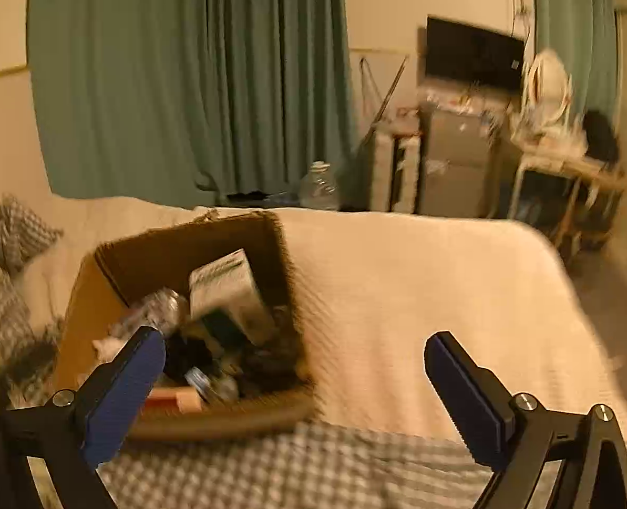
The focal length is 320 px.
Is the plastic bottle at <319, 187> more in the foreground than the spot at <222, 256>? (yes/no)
No
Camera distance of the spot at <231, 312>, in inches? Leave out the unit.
13.4
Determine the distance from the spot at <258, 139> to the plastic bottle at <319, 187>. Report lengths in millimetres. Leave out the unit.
739
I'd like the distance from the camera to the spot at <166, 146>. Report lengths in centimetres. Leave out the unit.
145.4
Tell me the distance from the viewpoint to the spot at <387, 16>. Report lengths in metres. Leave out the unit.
1.632
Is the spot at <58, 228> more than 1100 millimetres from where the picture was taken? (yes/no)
No
